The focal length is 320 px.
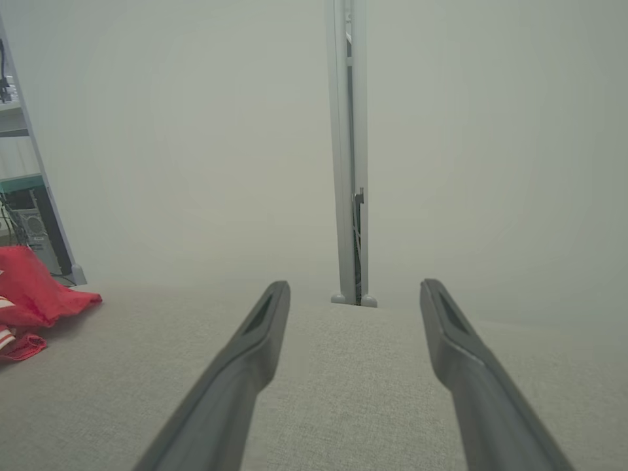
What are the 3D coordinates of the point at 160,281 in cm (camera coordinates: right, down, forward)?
(-47.1, 14.4, 104.8)

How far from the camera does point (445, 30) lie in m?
0.57

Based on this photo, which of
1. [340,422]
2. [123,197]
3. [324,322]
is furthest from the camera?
[123,197]

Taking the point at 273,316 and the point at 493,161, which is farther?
the point at 493,161

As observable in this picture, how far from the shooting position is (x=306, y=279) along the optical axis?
83.2 cm

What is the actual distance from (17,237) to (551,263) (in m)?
2.23

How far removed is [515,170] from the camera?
1.889 ft

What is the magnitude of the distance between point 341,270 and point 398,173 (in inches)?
10.55

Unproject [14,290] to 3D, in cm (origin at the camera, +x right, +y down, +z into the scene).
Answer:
(-36.5, 6.7, 42.0)

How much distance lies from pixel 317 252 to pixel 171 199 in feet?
1.43

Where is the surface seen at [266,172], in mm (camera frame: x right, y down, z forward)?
(-109, -146, 787)

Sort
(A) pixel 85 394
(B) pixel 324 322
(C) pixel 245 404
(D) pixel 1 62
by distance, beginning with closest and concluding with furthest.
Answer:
1. (C) pixel 245 404
2. (A) pixel 85 394
3. (B) pixel 324 322
4. (D) pixel 1 62

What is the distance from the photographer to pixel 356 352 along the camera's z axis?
356 millimetres

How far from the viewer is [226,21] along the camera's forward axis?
2.371ft

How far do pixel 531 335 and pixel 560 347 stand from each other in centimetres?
3.6

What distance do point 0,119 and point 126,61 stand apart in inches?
27.96

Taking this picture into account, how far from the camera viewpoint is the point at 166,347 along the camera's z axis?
15.72 inches

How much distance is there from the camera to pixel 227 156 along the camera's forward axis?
81.6cm

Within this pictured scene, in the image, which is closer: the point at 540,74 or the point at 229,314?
the point at 229,314

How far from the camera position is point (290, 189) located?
0.77 metres

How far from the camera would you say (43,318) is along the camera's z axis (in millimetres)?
426

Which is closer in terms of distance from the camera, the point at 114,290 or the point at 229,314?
the point at 229,314

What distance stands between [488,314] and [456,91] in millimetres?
459
